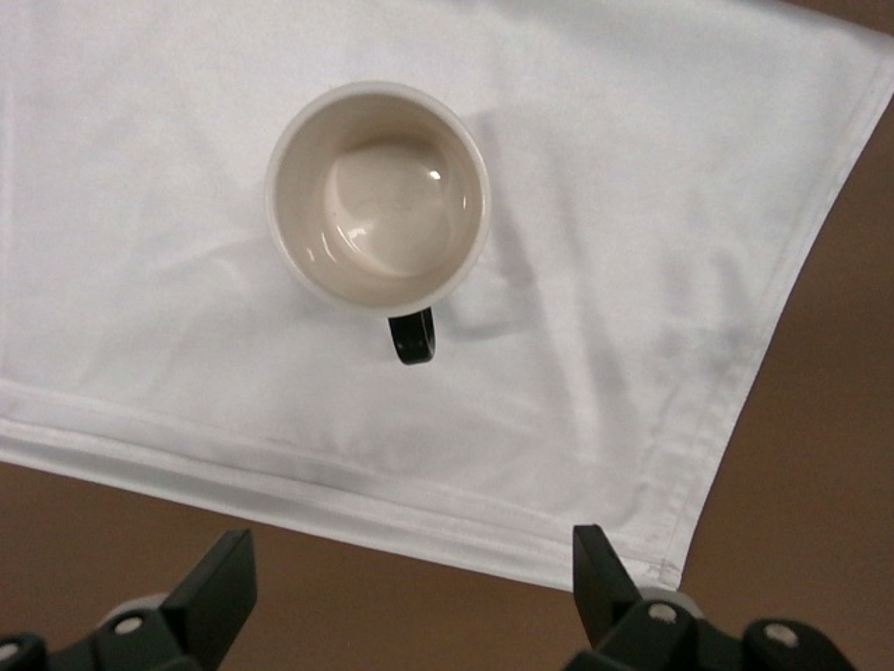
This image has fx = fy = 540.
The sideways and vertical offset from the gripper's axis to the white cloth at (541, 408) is 2.5 inches right and 0.1 inches up.
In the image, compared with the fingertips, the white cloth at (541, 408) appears higher.
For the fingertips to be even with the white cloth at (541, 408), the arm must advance 5.7 inches.
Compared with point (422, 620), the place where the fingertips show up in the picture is higher.
